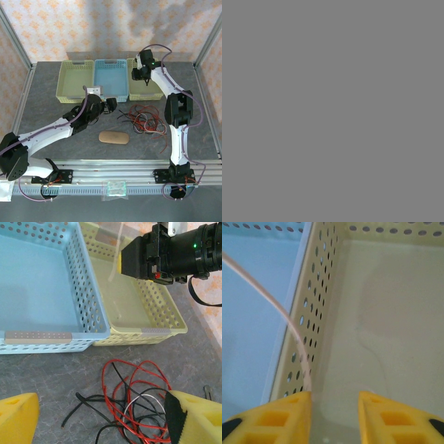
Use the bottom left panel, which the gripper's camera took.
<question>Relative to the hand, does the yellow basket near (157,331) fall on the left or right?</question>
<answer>From what I can see, right.</answer>
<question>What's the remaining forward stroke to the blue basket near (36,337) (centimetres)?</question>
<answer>Around 12.0 centimeters to go.</answer>
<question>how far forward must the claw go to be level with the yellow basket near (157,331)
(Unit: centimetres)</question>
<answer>23.2 centimeters ahead.</answer>
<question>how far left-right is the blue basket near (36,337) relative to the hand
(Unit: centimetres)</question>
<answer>Should be 7.6 centimeters left.</answer>
